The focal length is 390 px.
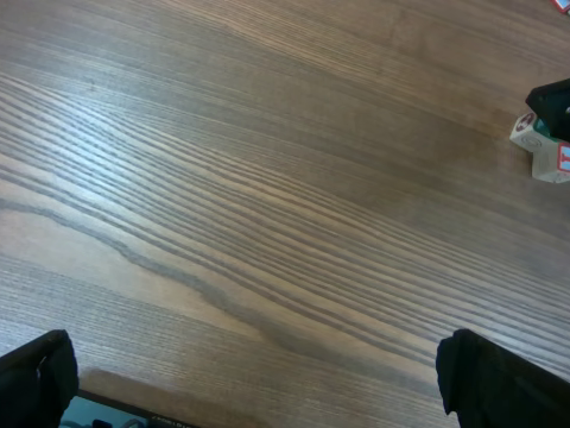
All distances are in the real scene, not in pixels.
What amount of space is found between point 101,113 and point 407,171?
11.56 inches

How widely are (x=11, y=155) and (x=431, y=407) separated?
0.431 m

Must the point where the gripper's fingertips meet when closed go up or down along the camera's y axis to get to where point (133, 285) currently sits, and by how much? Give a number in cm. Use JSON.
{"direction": "down", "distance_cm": 2.7}

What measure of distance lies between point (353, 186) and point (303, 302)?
0.388ft

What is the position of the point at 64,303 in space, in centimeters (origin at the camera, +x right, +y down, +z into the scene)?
(-18.3, 7.5, 30.9)

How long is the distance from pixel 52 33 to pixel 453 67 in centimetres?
39.9

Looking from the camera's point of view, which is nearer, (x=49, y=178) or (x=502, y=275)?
(x=49, y=178)

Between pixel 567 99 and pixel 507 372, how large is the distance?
348 mm

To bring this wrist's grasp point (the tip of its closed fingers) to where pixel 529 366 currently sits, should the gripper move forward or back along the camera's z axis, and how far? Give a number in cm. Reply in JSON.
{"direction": "back", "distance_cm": 2.1}

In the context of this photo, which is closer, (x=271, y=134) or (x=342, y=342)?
(x=342, y=342)

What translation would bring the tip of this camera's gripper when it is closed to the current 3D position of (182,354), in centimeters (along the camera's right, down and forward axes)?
(-8.0, 8.4, 22.2)

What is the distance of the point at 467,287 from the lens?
0.370 metres

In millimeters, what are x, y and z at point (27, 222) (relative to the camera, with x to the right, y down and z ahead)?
(-220, 8, 316)

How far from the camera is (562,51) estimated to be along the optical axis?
43.5cm

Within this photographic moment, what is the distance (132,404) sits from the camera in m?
0.303

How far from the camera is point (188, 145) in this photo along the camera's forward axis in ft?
1.150

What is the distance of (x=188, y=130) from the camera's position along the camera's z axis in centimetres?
35.3

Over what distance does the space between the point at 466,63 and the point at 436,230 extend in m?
0.184

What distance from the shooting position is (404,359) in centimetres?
34.8

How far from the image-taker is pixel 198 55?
0.368m

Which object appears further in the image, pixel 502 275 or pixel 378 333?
pixel 502 275

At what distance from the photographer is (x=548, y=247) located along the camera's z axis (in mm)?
390

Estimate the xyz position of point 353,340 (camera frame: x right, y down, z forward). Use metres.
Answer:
(0.060, 0.112, 0.343)

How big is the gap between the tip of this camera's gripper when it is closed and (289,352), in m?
0.253

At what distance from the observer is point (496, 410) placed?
0.080 m
